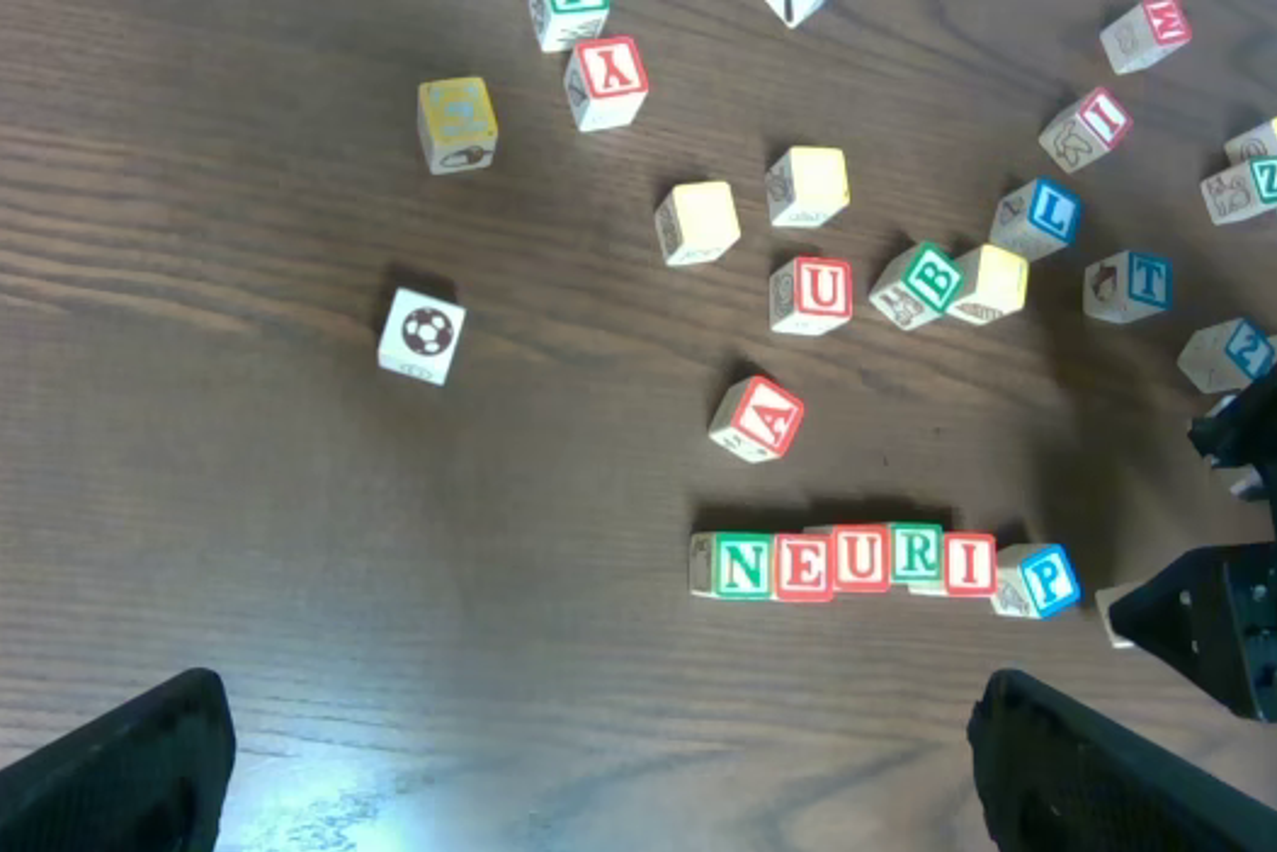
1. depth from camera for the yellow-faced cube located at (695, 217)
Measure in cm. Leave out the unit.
37.5
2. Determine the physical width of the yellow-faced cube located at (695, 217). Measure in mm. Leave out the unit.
37
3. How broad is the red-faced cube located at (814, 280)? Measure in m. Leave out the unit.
0.039
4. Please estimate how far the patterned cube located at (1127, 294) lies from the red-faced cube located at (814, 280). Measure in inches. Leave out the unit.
7.7
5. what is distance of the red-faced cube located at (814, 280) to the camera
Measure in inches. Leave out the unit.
15.3
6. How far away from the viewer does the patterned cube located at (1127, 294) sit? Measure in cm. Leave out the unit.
43.7
